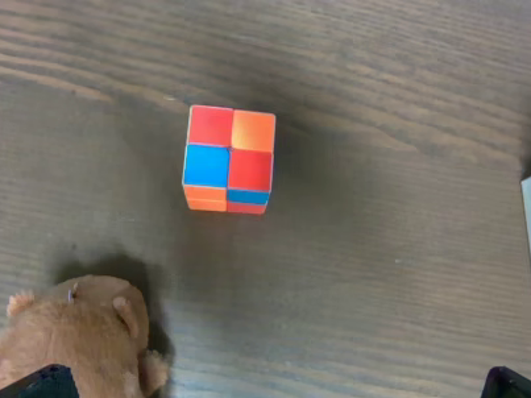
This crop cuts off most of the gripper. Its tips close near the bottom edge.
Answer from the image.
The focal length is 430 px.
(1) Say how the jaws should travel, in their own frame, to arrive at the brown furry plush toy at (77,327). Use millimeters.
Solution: Left: 88mm; down: 49mm; forward: 84mm.
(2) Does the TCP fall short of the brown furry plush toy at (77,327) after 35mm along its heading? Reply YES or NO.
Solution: YES.
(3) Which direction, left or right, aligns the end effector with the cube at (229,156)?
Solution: Left.
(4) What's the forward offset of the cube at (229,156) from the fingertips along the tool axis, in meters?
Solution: Approximately 0.167m.
